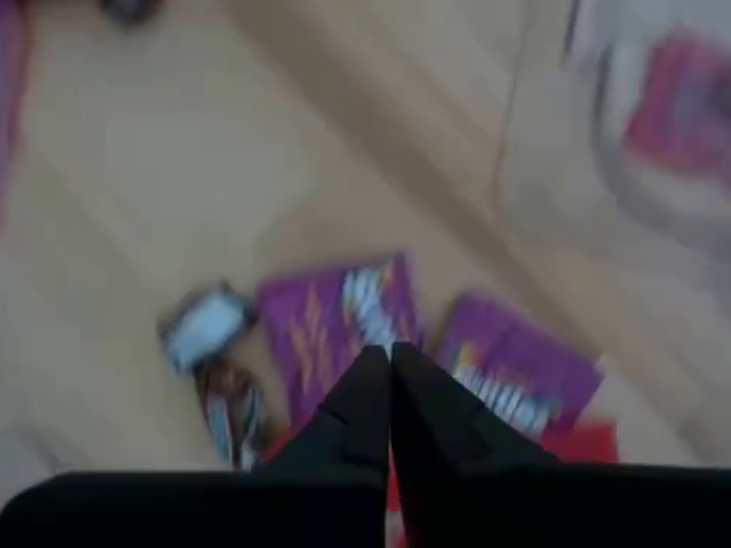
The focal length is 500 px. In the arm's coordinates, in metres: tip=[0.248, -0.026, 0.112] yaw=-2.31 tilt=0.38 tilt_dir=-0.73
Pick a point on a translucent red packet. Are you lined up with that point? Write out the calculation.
Translucent red packet: at (722, 119)
Spot straight below the gripper: (353, 323)
Gap right in the picture ≈ 0.179 m
Gap up in the picture ≈ 0.097 m
Picture right, in the arm's axes = (cos(yaw), sin(yaw)) = (cos(-2.31), sin(-2.31)) = (-0.674, -0.739)
Picture up, in the arm's axes = (-sin(yaw), cos(yaw)) = (0.739, -0.674)
Move = gap right × picture right + gap up × picture up = 0.179 × (-0.674, -0.739) + 0.097 × (0.739, -0.674) = (-0.049, -0.198) m
Target = tip + move = (0.248, -0.026) + (-0.049, -0.198) = (0.199, -0.224) m
Distance to move = √((-0.049)² + (-0.198)²) = 0.204 m
Lined up (within 0.02 m)? 0.204 ≥ 0.02, so no
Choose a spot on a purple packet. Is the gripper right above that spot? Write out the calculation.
Purple packet: at (332, 311)
Spot straight below the gripper: (353, 323)
Gap right in the picture ≈ -0.010 m
Gap up in the picture ≈ 0.006 m
Picture right, in the arm's axes = (cos(yaw), sin(yaw)) = (cos(-2.31), sin(-2.31)) = (-0.674, -0.739)
Picture up, in the arm's axes = (-sin(yaw), cos(yaw)) = (0.739, -0.674)
Move = gap right × picture right + gap up × picture up = -0.010 × (-0.674, -0.739) + 0.006 × (0.739, -0.674) = (0.011, 0.003) m
Target = tip + move = (0.248, -0.026) + (0.011, 0.003) = (0.259, -0.023) m
Distance to move = √(0.011² + 0.003²) = 0.011 m
Lined up (within 0.02 m)? 0.011 < 0.02, so yes
